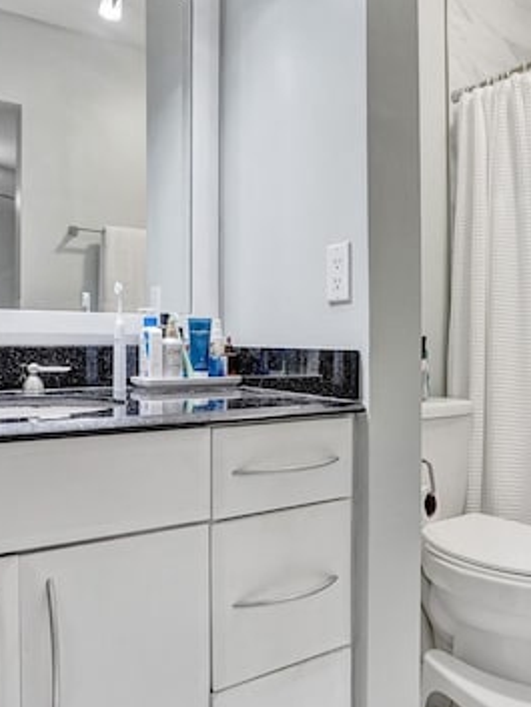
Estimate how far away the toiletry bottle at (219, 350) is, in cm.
163.5
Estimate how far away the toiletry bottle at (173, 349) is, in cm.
159.8
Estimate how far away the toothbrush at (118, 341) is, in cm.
152.5
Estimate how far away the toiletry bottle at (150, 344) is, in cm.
158.2
